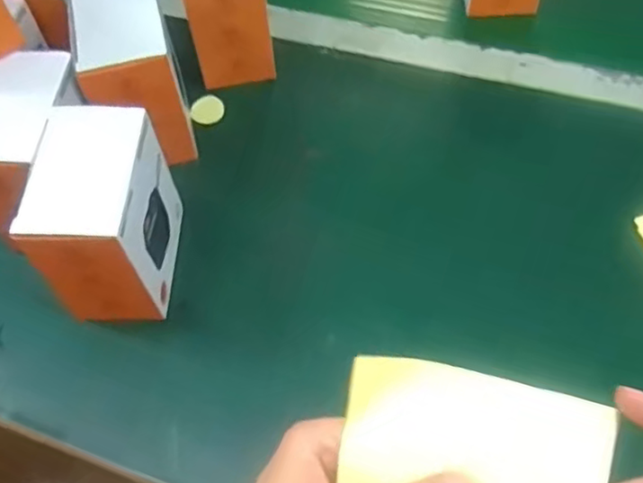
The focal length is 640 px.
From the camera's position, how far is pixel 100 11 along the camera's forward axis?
1.531 feet

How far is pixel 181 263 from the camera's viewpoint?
1.567 ft

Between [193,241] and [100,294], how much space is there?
87 millimetres

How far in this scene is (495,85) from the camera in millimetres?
567

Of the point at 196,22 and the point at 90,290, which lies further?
the point at 196,22

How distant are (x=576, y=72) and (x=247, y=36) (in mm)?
281

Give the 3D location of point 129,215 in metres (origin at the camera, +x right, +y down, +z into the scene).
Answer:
(-0.116, -0.016, 0.382)

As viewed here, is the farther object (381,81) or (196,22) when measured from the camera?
(381,81)

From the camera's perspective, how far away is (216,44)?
52.8cm

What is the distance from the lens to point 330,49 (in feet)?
1.943

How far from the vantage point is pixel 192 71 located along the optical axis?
57.7 centimetres

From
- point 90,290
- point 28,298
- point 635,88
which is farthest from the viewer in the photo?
point 635,88

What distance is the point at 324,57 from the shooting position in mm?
588

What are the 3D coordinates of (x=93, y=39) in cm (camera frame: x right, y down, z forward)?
(-16.3, -14.5, 45.4)

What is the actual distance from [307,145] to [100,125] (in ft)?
0.588

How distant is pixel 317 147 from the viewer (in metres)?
0.529

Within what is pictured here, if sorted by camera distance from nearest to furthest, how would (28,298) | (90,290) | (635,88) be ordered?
(90,290)
(28,298)
(635,88)

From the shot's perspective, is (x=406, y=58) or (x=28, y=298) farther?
(x=406, y=58)

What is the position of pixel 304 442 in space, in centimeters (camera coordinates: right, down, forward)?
(-0.8, 9.2, 29.2)

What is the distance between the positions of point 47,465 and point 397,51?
3.499 feet

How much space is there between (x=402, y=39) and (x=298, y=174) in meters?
0.180

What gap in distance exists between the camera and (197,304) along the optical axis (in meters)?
0.462

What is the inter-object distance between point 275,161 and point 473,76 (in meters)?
0.196
